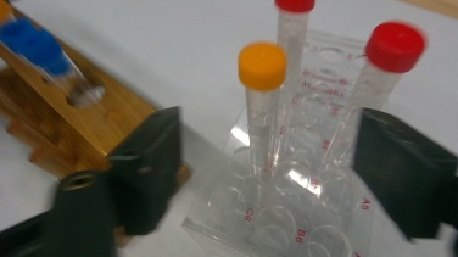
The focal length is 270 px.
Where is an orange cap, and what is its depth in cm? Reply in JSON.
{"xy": [262, 59], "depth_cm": 10.9}
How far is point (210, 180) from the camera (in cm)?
13.5
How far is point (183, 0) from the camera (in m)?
0.364
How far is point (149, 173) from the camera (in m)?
0.066
